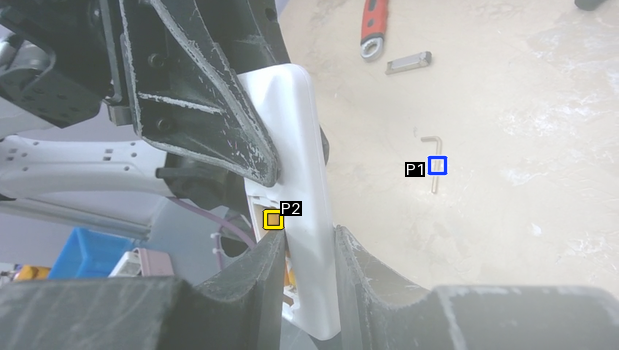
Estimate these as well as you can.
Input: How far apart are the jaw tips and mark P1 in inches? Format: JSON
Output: {"answer_in": 8.4}
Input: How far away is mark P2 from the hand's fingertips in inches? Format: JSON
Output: {"answer_in": 0.8}
